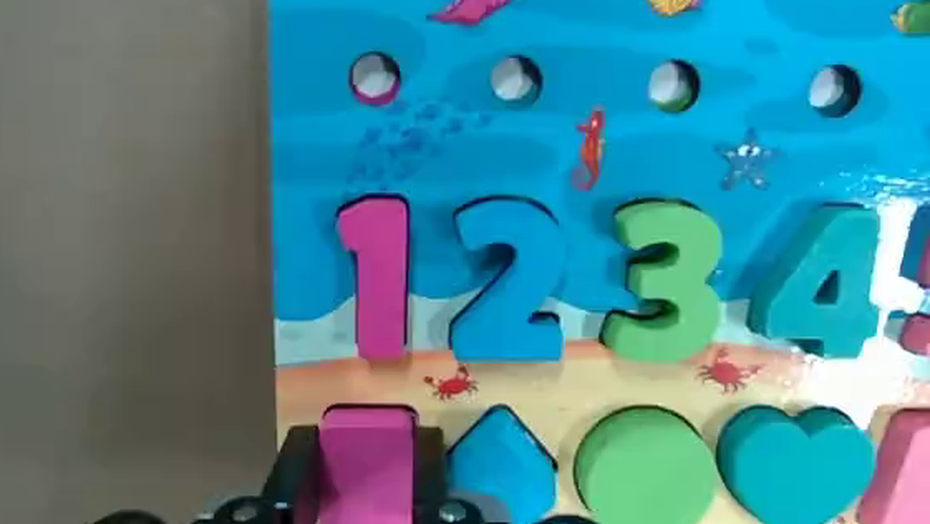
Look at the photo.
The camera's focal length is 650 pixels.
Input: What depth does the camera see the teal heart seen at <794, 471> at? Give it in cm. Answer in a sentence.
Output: Relative to the camera, the teal heart seen at <794, 471> sits at a depth of 15.8cm.
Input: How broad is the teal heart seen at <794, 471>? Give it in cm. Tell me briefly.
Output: In reality, the teal heart seen at <794, 471> is 3.6cm wide.
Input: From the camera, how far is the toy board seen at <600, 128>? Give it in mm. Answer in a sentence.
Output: The toy board seen at <600, 128> is at a depth of 148mm.
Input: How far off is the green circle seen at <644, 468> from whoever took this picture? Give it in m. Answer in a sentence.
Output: From where the picture was taken, the green circle seen at <644, 468> is about 0.158m away.
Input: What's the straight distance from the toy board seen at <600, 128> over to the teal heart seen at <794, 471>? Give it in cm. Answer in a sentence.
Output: The estimated distance from the teal heart seen at <794, 471> to the toy board seen at <600, 128> is 9.8cm.
